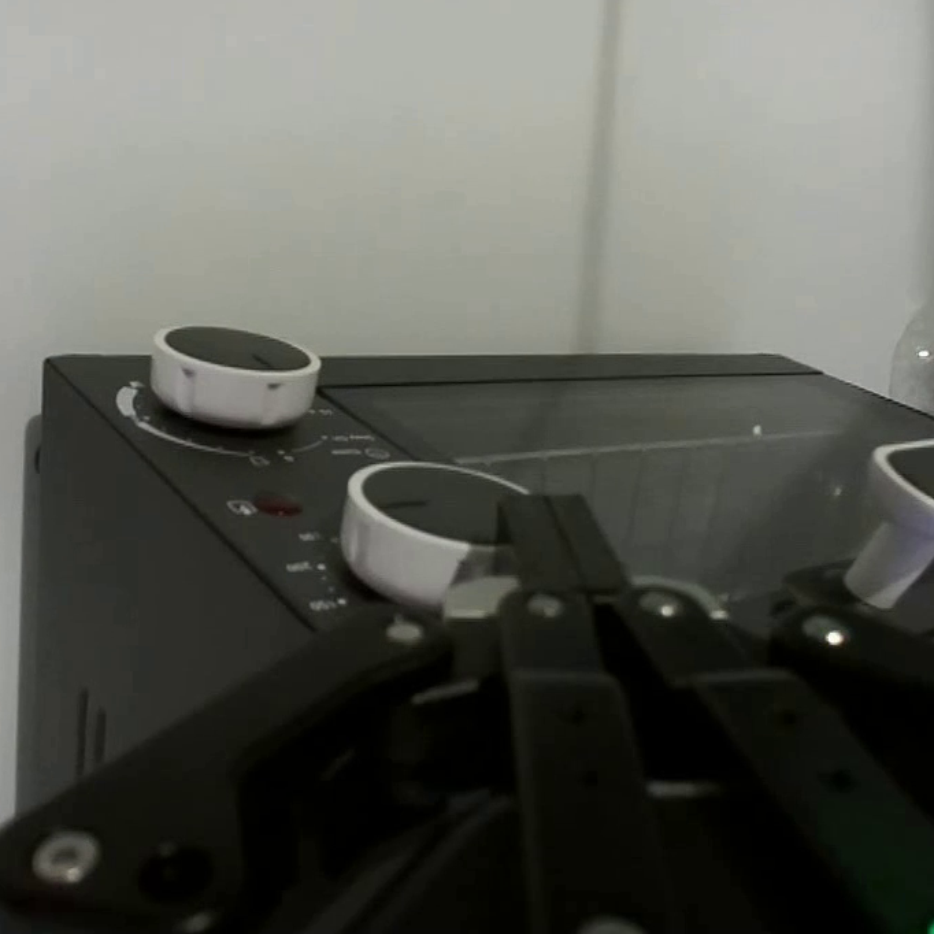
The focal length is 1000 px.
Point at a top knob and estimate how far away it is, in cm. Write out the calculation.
Pixel: (232, 377)
Endpoints: (150, 362), (314, 395)
Apparent size = √((314 - 150)² + (395 - 362)²) = 167 px
Actual size ≈ 3.9 cm
Distance from the camera = focal length · actual size / apparent size = 1000 · 3.9 / 167 = 23.4 cm
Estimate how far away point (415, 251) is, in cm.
35.4
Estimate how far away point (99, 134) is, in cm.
28.1
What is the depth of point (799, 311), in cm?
50.0
